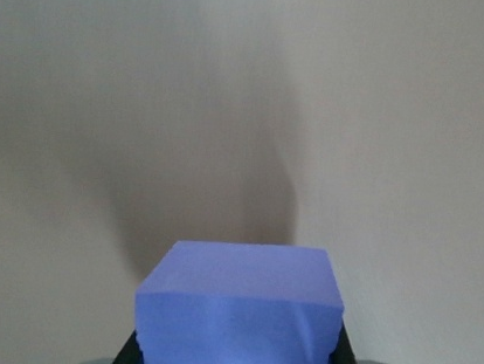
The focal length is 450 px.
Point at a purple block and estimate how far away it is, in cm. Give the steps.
Pixel: (239, 322)
Edge pixels: (142, 349), (332, 349)
Span in the image = 332 - 142 = 190 px
Actual span: about 5.6 cm
Distance = focal length * actual span / span in the image = 450 * 5.6 / 190 = 13.3 cm
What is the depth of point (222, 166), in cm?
20.4
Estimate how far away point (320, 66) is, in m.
0.200
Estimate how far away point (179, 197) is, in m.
0.205
